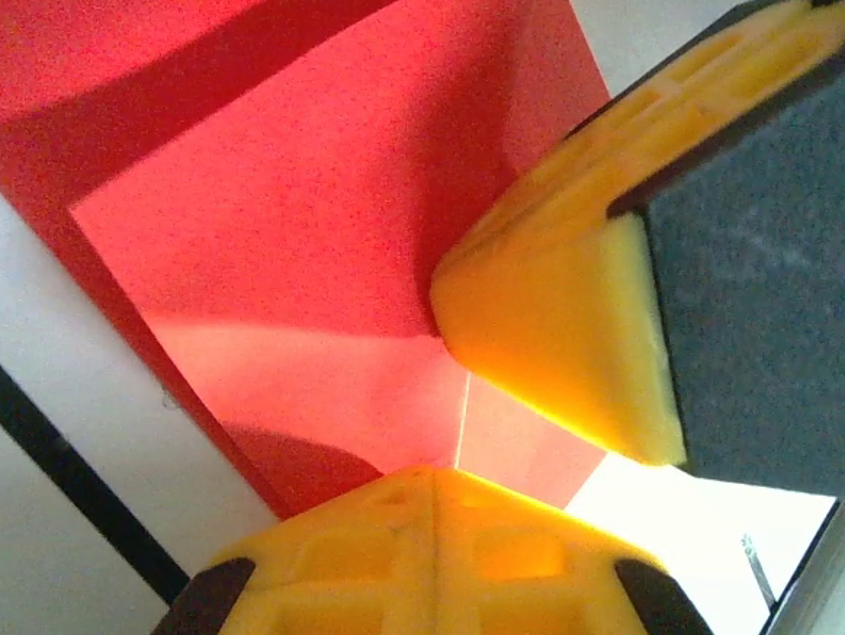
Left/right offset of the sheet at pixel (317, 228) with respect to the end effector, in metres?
0.016 to the left
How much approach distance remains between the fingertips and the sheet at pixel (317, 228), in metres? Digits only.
0.010
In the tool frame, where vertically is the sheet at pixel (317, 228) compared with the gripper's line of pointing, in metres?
0.043 up
